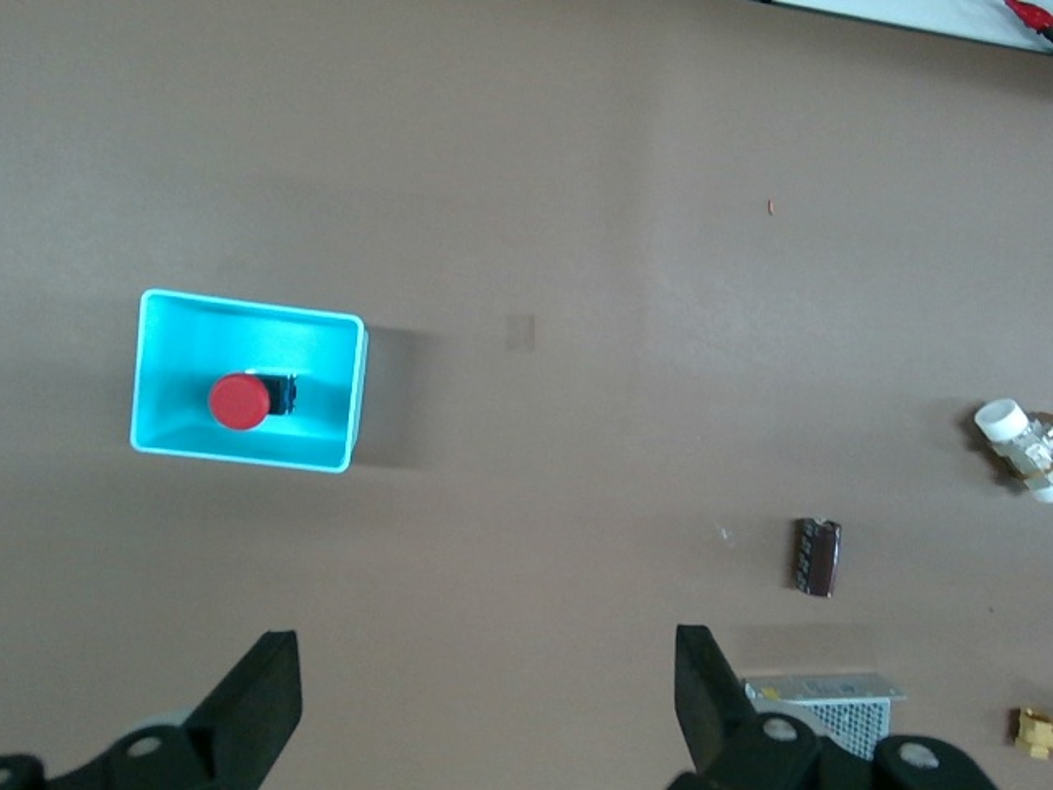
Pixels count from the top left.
- width (the red button at x=239, y=402) (cm): 3.8
- the red button at x=239, y=402 depth estimate (cm): 41.8
